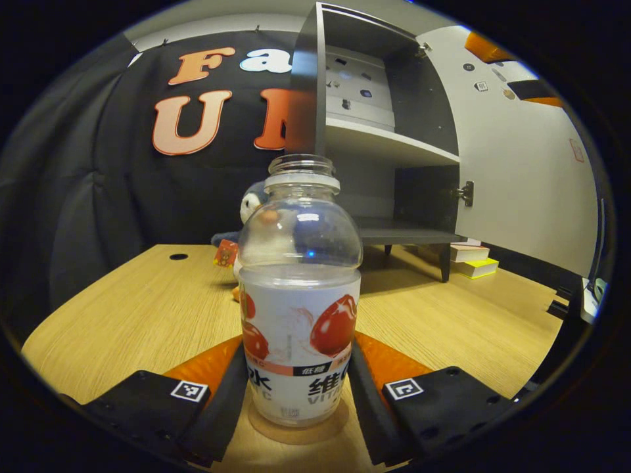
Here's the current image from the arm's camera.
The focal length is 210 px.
1. Depth of the plush at (252, 201) from the viewer? Roughly is fine. Write numbers in words.
three hundred nineteen millimetres
2. Does the grey cabinet at (382, 142) lie farther from the camera than the table at (139, 308)? True or false?
true
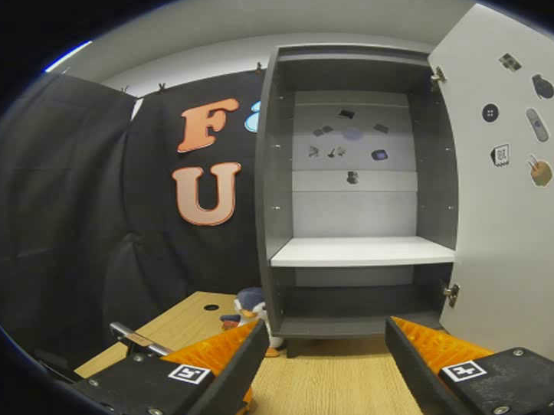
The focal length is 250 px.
3. Depth of the grey cabinet at (360, 200) from the viewer? Roughly is fine. Write numbers in words.
seven hundred twenty-nine millimetres
4. Does the point at (282, 196) lie farther from the camera than the point at (306, 162)? True or false?
false
